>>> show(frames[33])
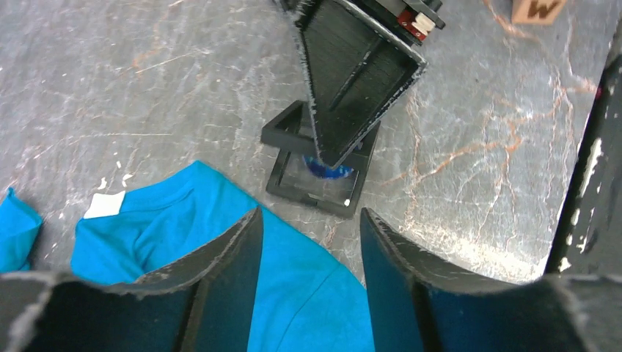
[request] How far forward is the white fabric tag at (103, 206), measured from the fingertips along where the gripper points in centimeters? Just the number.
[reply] 6.2
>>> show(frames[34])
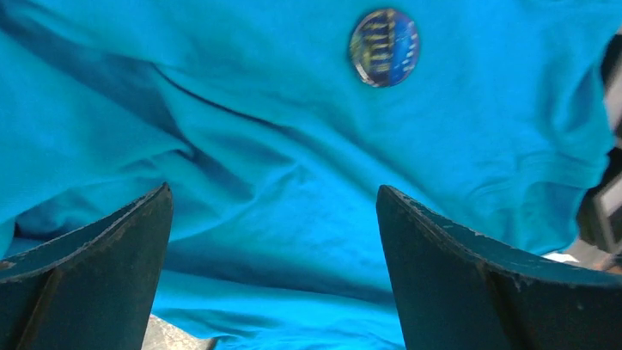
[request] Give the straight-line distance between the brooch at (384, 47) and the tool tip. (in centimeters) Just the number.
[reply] 11.7
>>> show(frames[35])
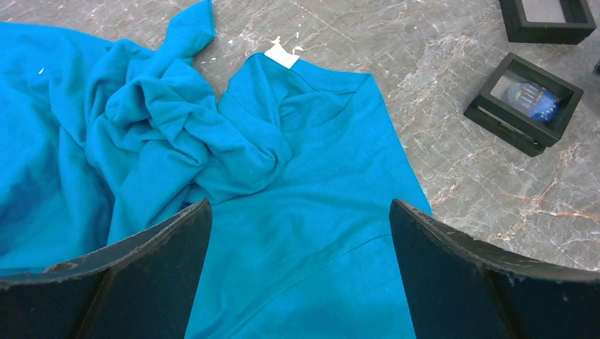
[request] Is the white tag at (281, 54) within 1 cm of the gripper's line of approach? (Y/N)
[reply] N
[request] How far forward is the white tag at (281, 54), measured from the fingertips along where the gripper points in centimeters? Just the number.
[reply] 17.3
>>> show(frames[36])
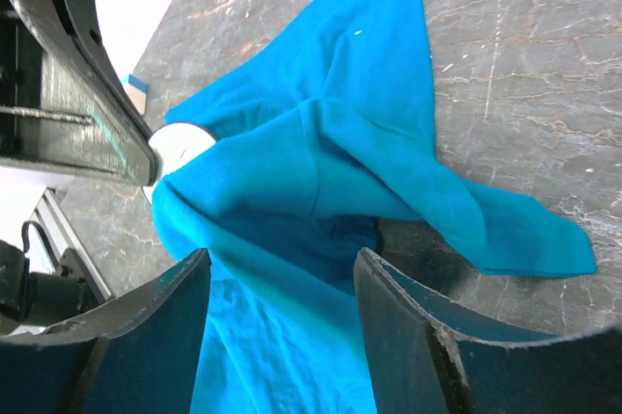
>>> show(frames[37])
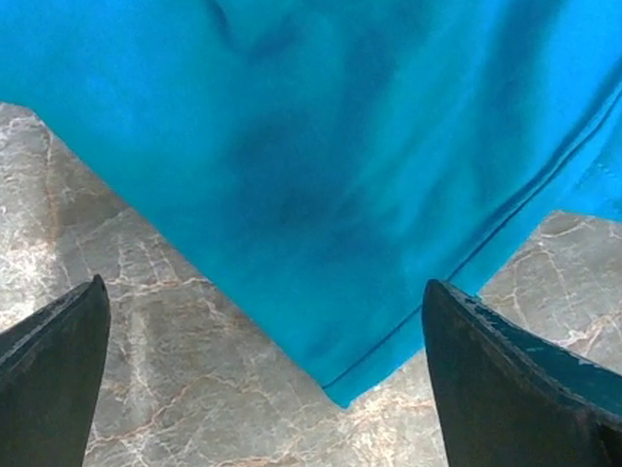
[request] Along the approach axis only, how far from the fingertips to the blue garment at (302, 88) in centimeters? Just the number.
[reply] 5.5
